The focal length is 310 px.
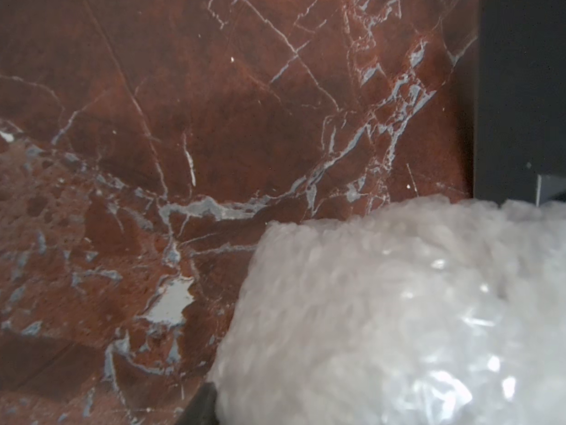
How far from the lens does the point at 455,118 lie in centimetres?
18.6

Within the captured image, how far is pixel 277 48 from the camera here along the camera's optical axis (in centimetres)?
14.5

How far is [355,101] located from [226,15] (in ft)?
0.23

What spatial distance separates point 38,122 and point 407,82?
0.17 meters

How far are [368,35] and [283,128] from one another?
0.228ft

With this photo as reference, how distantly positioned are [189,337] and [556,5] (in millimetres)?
197

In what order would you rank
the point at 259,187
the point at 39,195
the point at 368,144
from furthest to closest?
the point at 368,144 > the point at 259,187 > the point at 39,195

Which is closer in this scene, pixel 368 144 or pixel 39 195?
pixel 39 195

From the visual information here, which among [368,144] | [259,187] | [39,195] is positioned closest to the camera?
[39,195]

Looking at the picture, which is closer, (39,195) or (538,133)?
(39,195)

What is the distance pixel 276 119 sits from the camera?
144 mm

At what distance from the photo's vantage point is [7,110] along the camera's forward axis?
10.7cm

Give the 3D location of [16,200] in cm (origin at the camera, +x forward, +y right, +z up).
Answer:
(10.7, -9.3, 0.4)

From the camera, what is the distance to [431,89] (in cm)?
17.9

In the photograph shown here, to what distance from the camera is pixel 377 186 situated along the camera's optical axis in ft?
0.54

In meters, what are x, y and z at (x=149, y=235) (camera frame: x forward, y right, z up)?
(0.122, -0.053, -0.009)

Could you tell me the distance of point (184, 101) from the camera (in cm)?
12.9

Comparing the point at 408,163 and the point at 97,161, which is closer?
the point at 97,161

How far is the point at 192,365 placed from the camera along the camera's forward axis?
0.410ft

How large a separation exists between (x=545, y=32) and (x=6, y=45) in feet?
0.69

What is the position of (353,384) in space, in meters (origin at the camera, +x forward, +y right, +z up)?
(0.052, 0.012, -0.028)

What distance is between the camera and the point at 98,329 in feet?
0.37

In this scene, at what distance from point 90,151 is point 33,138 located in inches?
0.72
